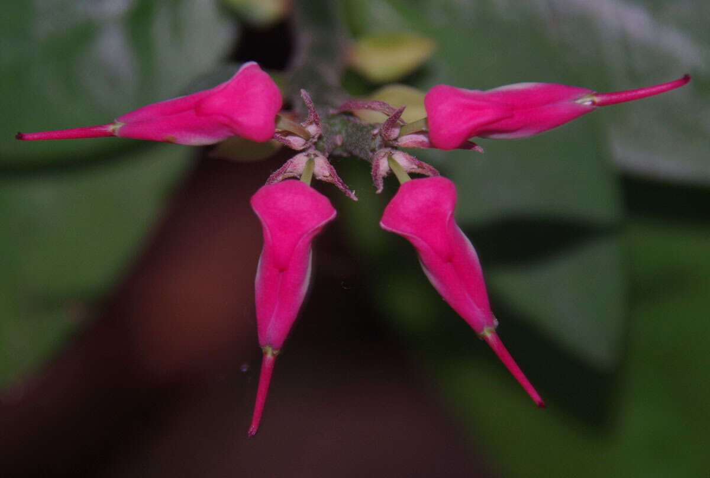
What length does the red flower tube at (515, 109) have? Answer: It measures roughly 0.6 inches.
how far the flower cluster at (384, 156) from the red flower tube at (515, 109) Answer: My estimate is 0.4 inches.
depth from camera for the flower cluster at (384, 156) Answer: Estimated at 2.8 inches.
